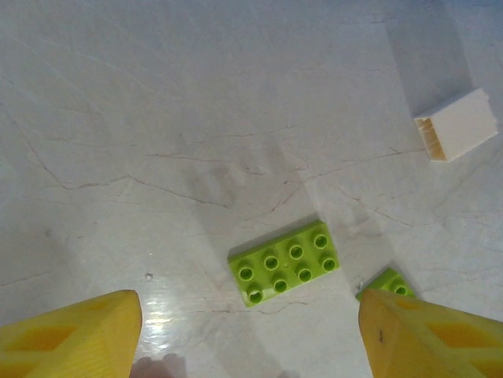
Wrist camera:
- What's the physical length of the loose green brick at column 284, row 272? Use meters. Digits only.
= 0.064
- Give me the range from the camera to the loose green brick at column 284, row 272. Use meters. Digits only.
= 0.187
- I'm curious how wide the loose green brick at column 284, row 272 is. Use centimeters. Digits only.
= 3.3
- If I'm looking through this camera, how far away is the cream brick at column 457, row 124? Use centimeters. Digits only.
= 18.4
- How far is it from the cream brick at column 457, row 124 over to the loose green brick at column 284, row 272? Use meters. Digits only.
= 0.137
